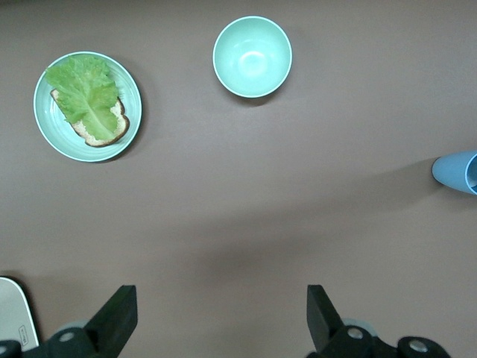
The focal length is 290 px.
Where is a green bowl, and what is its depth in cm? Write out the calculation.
Pixel: (251, 56)
Edge pixels: (252, 16), (252, 98)
Size in pixels = 98 - 16 = 82 px
Real size ≈ 13.8 cm
Depth = focal length × real size / size in pixels = 290 × 13.8 / 82 = 48.8 cm
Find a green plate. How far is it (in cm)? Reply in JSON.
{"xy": [42, 112], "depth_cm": 54.5}
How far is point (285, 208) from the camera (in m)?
0.57
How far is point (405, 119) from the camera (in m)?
0.55
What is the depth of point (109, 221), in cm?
57.8
